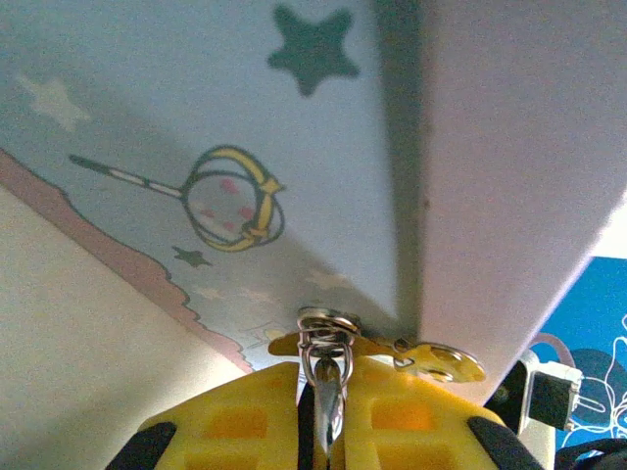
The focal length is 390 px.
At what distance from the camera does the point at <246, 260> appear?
It's about 0.06 m away.
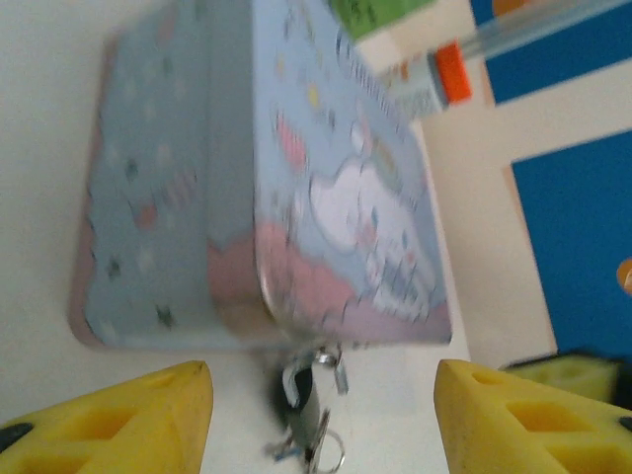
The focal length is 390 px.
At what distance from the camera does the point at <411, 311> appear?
It's about 0.16 m away.
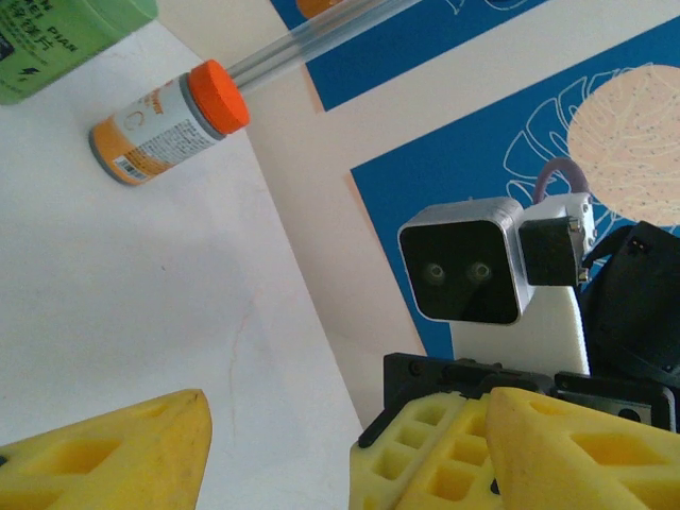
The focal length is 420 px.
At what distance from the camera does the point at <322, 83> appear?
It's about 0.71 m away.
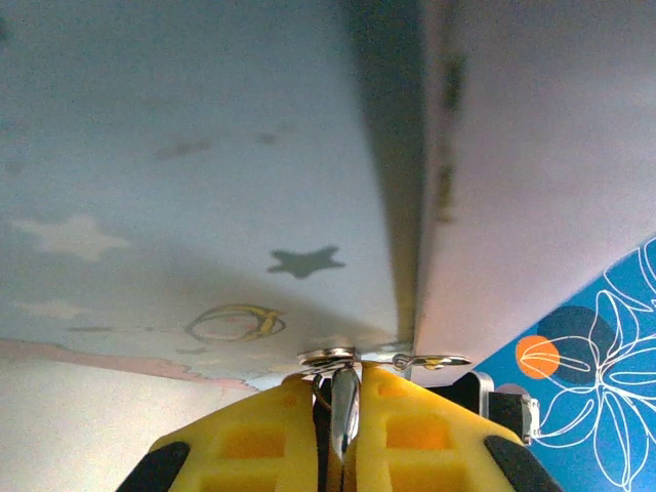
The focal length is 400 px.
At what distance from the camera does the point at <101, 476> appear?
It's about 0.11 m away.
